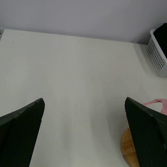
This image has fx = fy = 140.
1. How much left-right adjustment before the fingers are lined up with the wooden stand near (126, 146)? In cm, please.
right: 13.1 centimetres
2. Along the approach direction, how far is the wooden stand near (126, 146) past the fingertips? In cm, please.
3.9 centimetres
